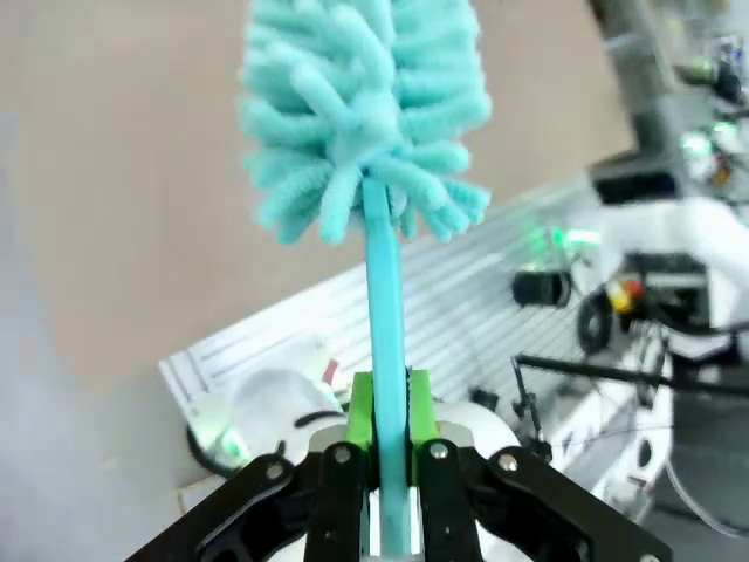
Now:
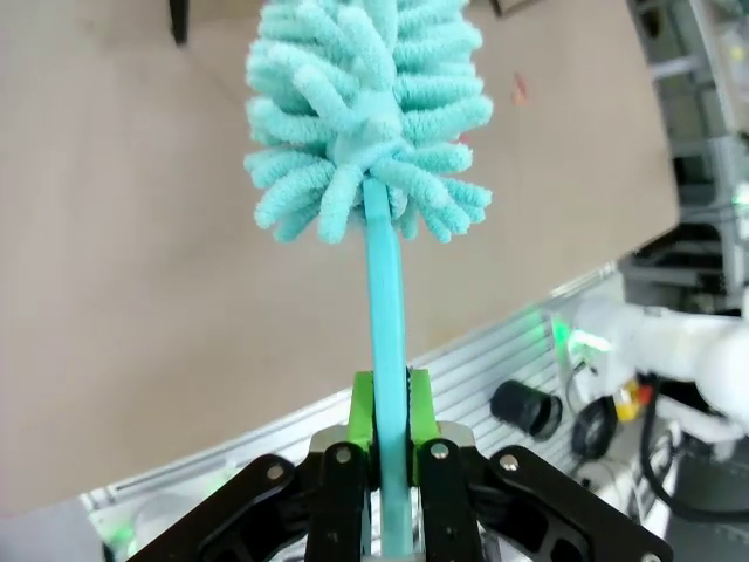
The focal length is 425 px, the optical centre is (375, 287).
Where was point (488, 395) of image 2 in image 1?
[508, 281]
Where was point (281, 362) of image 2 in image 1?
hidden
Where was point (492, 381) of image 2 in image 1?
[508, 270]
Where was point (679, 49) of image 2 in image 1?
[624, 27]
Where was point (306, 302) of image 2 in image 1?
hidden
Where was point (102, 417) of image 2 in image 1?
[245, 250]
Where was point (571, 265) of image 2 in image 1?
[561, 160]
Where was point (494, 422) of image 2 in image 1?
[515, 306]
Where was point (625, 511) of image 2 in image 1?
[635, 397]
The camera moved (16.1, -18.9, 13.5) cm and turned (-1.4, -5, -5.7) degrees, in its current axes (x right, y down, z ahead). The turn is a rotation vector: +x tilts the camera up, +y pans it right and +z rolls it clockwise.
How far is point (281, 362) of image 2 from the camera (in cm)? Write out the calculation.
In image 1: hidden, so can't triangulate
Estimated depth ≈ 40.5 cm
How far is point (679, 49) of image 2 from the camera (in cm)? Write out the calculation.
In image 1: (624, 27)
Lens distortion: too large to triangulate
Estimated depth ≈ 206.6 cm
